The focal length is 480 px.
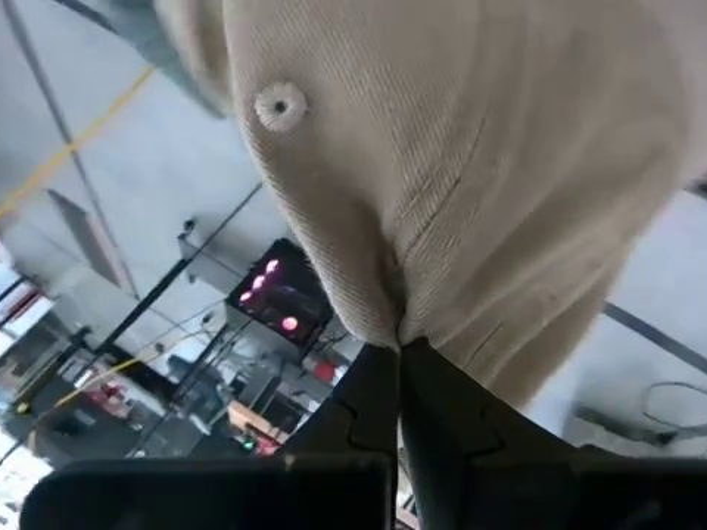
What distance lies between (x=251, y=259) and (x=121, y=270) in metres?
2.024

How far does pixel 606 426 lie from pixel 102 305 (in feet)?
16.143

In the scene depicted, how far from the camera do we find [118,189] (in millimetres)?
3106

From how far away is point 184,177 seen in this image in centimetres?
258.0

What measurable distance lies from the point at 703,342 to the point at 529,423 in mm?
1863

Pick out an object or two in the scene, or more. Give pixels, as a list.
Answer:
- top button (276, 106)

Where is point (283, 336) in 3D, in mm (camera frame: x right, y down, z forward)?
(-331, 338, 2251)

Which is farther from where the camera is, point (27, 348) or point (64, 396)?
point (27, 348)

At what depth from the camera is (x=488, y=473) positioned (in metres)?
0.054

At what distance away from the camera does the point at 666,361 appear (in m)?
1.686

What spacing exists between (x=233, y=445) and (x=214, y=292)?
1056mm

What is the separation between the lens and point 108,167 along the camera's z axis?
9.688ft

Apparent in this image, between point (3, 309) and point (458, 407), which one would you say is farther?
point (3, 309)

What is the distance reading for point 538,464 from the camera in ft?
0.140

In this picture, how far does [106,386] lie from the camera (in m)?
2.424

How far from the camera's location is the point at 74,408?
2.343 metres

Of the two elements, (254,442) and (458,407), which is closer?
(458,407)

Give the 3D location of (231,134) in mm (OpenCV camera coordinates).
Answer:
(-537, -575, 2105)
